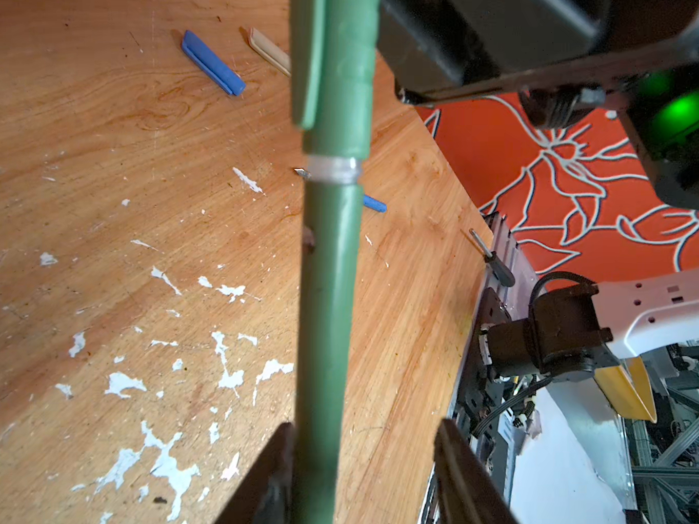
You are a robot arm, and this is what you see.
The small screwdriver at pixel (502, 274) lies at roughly 22.1 inches from the camera.
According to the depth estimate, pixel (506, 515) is 2.6 inches from the camera.
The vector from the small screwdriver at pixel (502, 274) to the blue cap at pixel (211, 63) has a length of 19.3 inches.
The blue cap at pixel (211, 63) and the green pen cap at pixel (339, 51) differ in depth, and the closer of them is the green pen cap.
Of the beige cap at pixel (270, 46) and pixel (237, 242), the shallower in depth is pixel (237, 242).
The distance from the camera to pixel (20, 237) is 7.3 inches.
